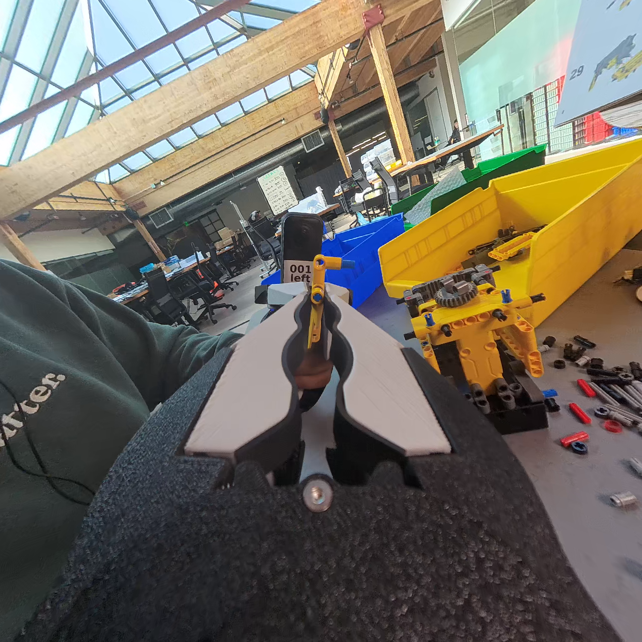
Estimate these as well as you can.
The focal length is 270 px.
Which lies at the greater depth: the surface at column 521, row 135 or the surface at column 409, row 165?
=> the surface at column 521, row 135
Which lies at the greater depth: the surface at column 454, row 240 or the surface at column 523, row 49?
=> the surface at column 523, row 49
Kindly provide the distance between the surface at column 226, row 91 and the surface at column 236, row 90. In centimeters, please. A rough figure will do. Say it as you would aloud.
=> fifteen centimetres
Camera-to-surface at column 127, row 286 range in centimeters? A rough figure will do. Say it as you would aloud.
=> four hundred five centimetres
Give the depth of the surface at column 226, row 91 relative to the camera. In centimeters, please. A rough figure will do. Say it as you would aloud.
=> four hundred seventeen centimetres
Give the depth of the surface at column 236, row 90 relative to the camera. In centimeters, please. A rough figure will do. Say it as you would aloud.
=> four hundred eighteen centimetres
